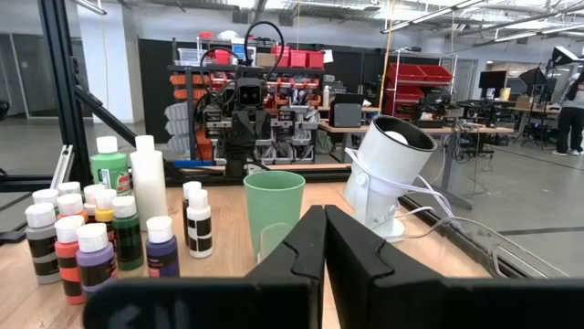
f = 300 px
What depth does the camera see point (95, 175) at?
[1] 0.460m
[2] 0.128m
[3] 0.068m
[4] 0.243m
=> [1]
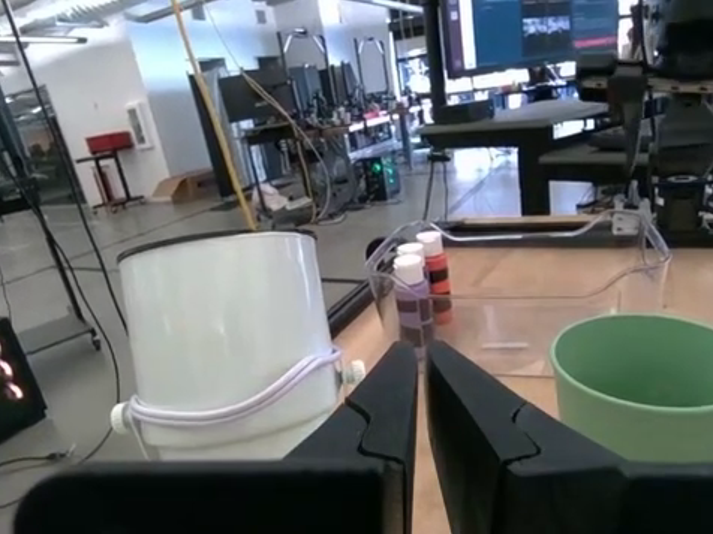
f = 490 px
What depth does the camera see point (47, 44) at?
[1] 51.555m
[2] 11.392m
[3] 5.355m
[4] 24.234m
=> [3]
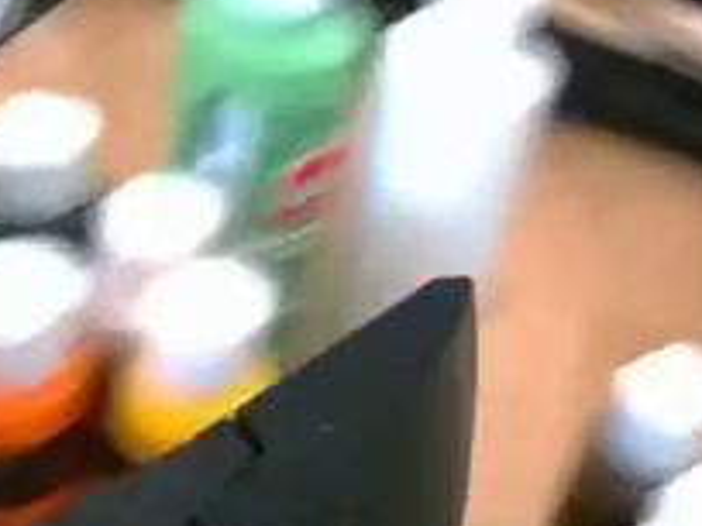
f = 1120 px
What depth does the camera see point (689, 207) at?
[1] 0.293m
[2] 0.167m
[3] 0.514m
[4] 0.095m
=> [3]
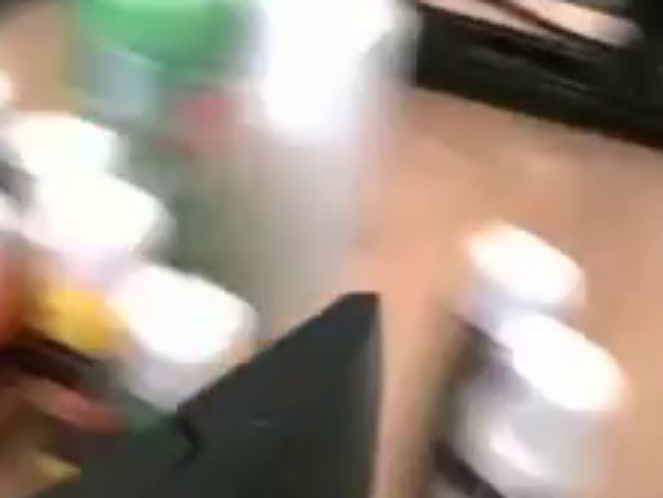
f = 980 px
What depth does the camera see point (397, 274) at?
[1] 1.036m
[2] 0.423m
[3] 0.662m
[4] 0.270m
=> [2]
